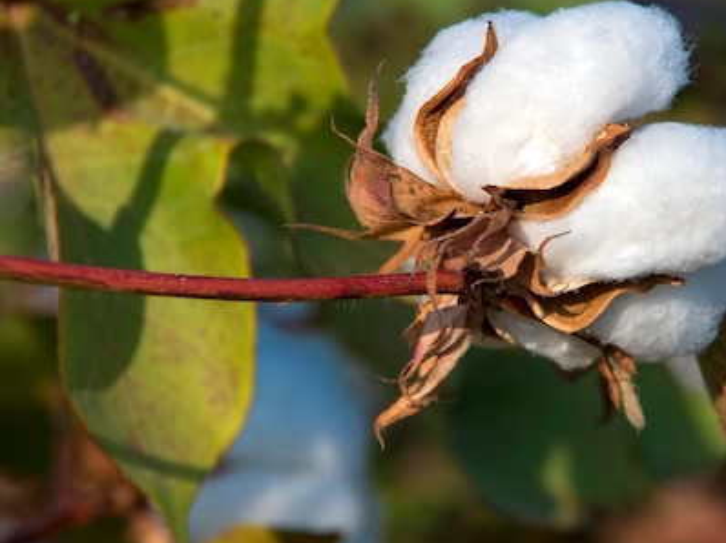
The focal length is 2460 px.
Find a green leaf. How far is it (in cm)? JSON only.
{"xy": [571, 436], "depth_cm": 58.9}
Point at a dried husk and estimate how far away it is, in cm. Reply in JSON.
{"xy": [480, 246], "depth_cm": 39.3}
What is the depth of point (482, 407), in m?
0.582
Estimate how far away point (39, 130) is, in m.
0.467
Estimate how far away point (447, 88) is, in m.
0.395
